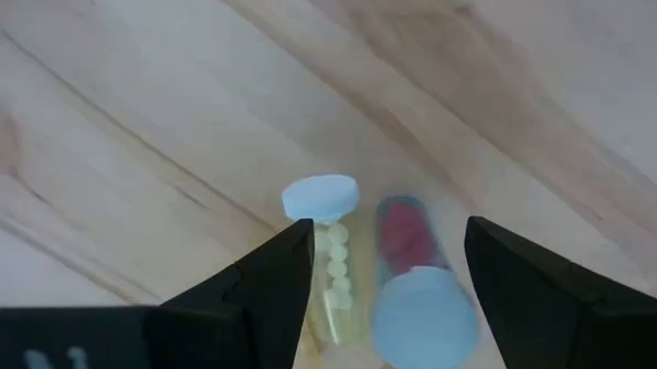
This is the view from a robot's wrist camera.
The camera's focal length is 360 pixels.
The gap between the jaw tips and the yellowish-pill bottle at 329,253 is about 4.0 cm.
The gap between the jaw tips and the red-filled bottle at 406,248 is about 0.7 cm.
